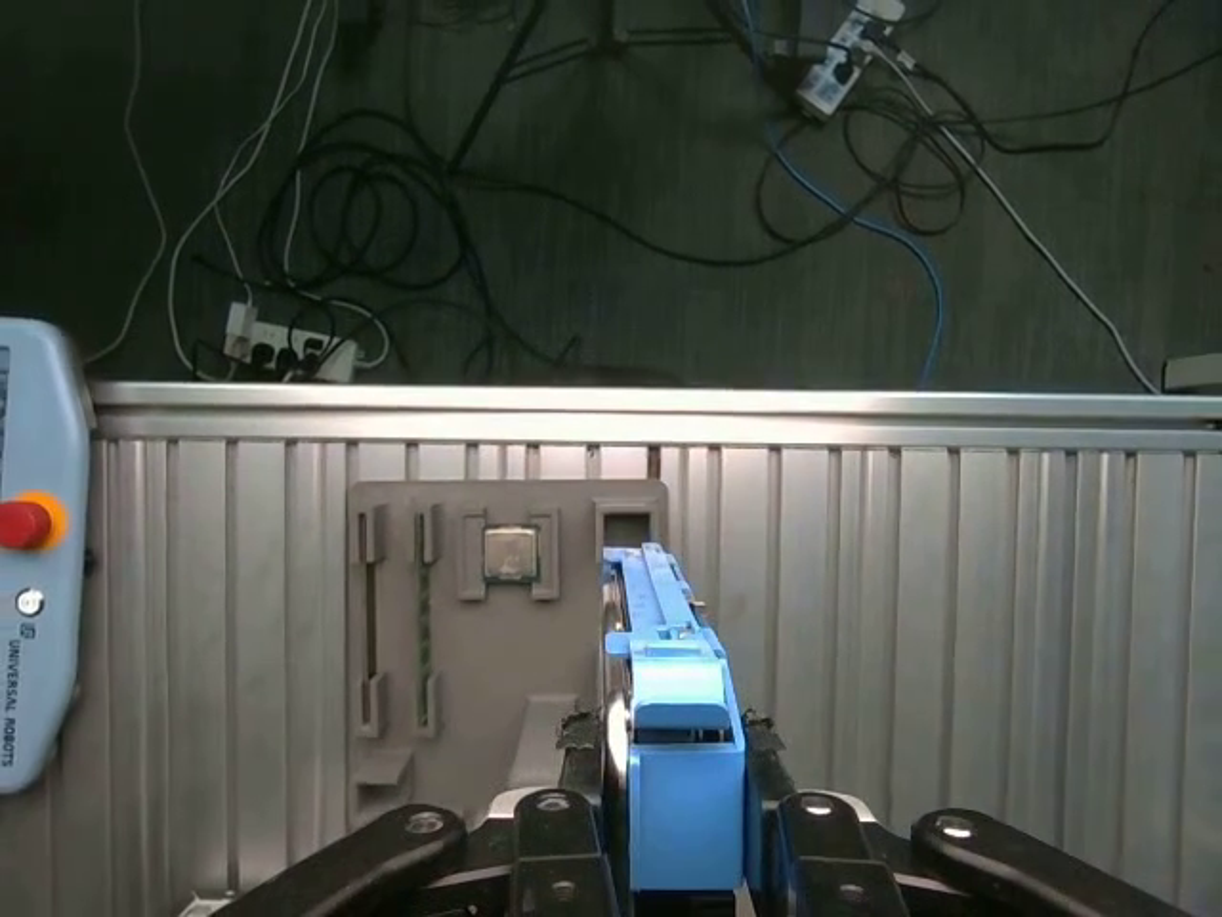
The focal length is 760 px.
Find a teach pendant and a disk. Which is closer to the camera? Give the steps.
Teach pendant: at (29, 554), depth ≈ 45.8 cm
Disk: at (653, 633), depth ≈ 16.2 cm
Comparison: 16.2 < 45.8
Closer: disk
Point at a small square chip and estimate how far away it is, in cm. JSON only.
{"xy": [506, 554], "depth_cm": 47.7}
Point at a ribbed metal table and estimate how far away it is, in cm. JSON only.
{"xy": [917, 612], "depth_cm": 50.1}
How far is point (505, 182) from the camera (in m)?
1.317
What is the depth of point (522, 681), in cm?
49.1
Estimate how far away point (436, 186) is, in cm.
131.7
